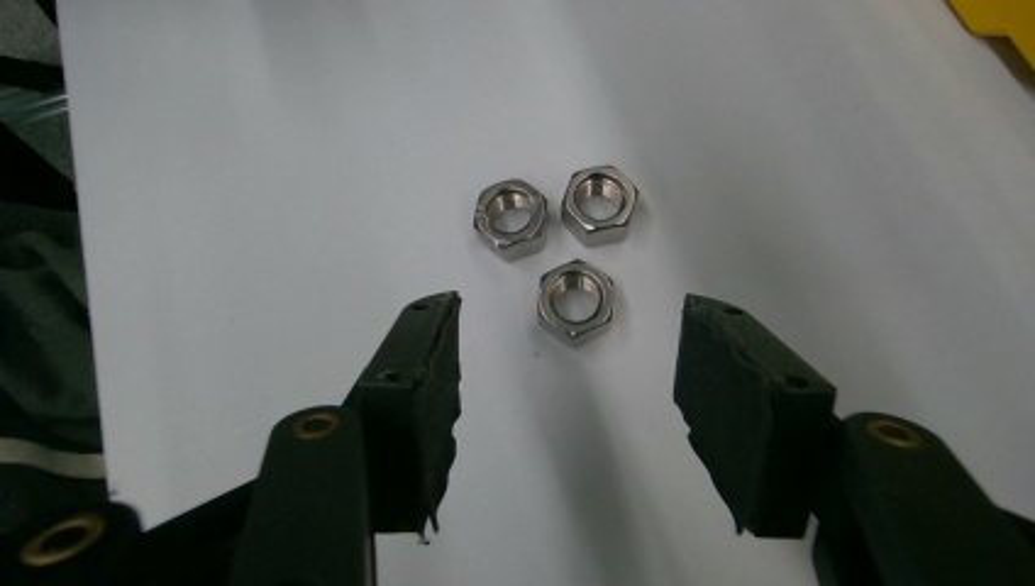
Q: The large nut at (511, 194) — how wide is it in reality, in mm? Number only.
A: 22
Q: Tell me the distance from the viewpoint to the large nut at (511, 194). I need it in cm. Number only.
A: 16.5
